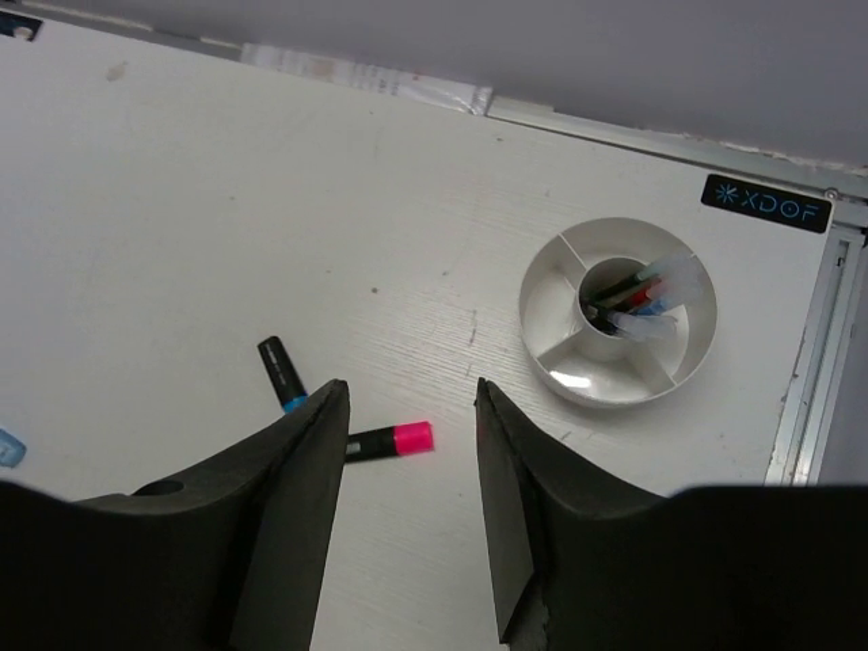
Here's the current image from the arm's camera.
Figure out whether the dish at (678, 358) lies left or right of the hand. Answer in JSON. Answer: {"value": "right"}
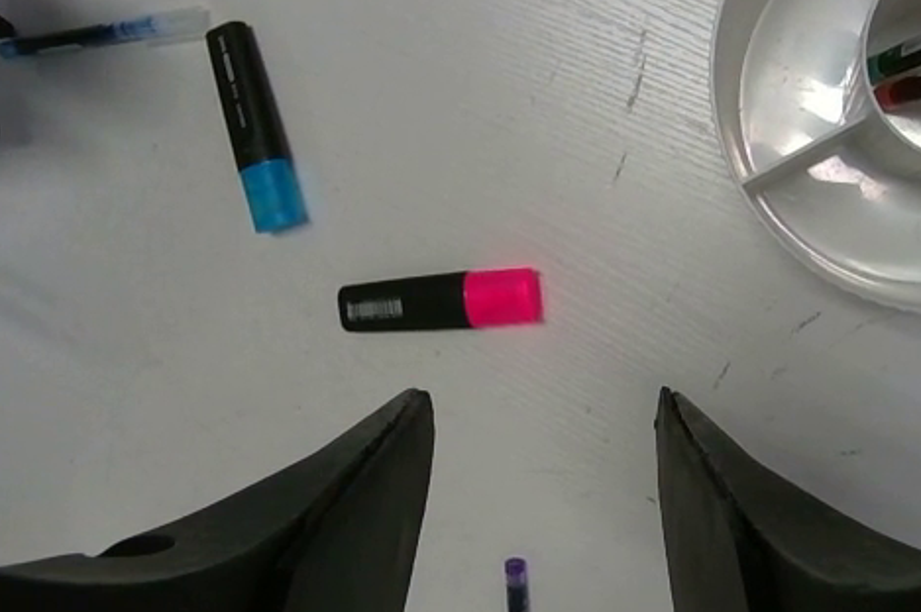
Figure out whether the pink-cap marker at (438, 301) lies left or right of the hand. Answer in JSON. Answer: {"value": "left"}
